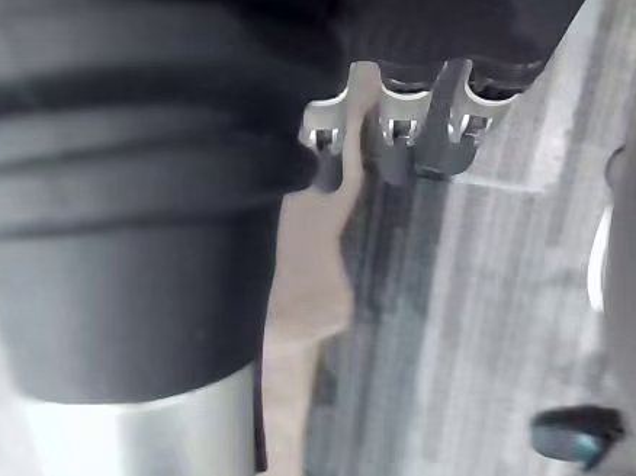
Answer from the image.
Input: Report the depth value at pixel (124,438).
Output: 6.7 cm or so.
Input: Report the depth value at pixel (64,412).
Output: 6.7 cm or so.
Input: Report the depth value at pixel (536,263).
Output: 61.0 cm or so.
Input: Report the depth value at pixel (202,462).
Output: 7.1 cm or so.
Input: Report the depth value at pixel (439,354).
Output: 68.4 cm or so.
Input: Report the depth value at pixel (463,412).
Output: 66.9 cm or so.
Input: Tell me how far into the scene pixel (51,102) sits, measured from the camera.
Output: I'd estimate 5.1 cm.
